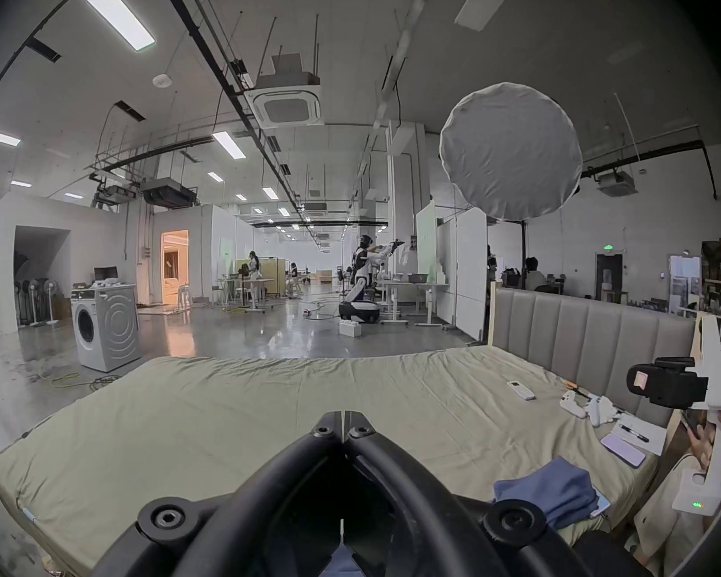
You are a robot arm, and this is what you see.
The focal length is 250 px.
Q: Could you check which is nearer to the camera, the spot at pixel [319, 173] or the spot at pixel [173, 120]?
A: spot at pixel [173, 120]
Q: How far is the wrinkled pale green sheet seen at [209, 423] from me, looking through this camera? [metres] Round it. Number only.
A: 0.6
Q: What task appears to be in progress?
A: Possibly handling cloth on a bed; unclear.
Q: The spot at pixel [471, 363] or the spot at pixel [249, 305]: which one is farther away from the camera?
A: spot at pixel [249, 305]
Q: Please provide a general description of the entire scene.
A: The photo shows a large indoor workspace with a shiny floor, ceiling lights and exposed pipes. In the foreground, a black gripper is positioned over a bed with a pale green cover and a grey padded headboard, with several small items lying on it. A white front-loading washing machine stands to the left, while people, tables and a robot-like machine are visible in the background.
Q: distance camera the spot at pixel [224, 185]
[metres] Round it. Number only.
A: 7.2
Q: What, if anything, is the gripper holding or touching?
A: The gripper does not appear to be clearly holding anything, although a bit of blue material is visible just beneath it.
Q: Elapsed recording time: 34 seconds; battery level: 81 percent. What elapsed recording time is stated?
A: The stated elapsed recording time is 34 seconds.
